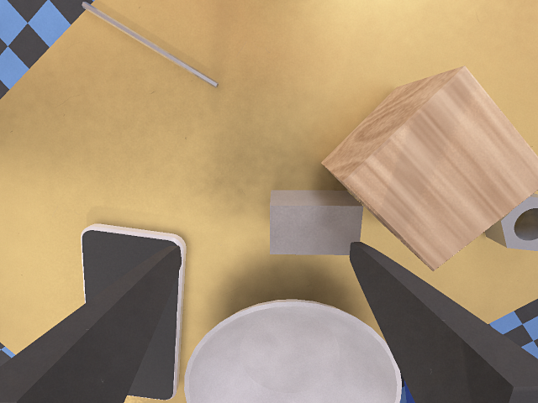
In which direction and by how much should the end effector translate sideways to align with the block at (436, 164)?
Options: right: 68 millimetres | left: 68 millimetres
right: 68 millimetres
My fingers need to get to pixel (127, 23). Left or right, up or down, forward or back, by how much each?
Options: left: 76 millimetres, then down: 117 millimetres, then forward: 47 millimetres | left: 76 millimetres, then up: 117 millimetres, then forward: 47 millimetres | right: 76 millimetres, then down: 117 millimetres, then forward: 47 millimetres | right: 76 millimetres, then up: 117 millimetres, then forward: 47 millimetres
left: 76 millimetres, then up: 117 millimetres, then forward: 47 millimetres
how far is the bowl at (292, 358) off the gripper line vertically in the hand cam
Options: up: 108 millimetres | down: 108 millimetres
down: 108 millimetres
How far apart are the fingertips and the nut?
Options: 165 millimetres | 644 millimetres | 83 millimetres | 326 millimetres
165 millimetres
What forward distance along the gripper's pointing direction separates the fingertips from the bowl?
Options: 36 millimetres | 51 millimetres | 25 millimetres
36 millimetres
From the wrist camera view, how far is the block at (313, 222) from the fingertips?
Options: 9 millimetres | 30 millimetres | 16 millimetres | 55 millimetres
30 millimetres
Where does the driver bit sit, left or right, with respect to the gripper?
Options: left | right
left
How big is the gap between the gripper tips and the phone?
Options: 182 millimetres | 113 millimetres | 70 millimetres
113 millimetres
